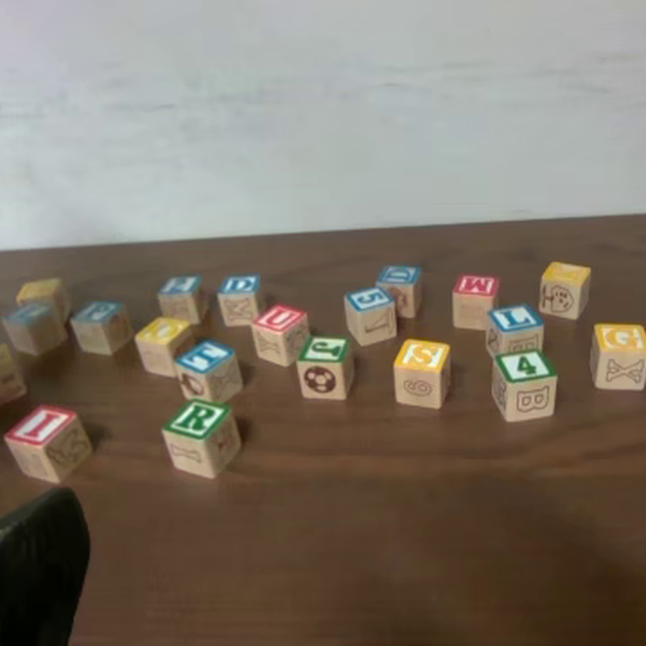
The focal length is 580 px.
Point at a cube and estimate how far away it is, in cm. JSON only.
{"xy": [619, 349], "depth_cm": 35.5}
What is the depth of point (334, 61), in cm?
53.6
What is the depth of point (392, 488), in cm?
31.3
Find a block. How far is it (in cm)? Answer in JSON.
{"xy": [49, 445], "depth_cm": 32.7}
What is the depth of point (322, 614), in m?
0.256
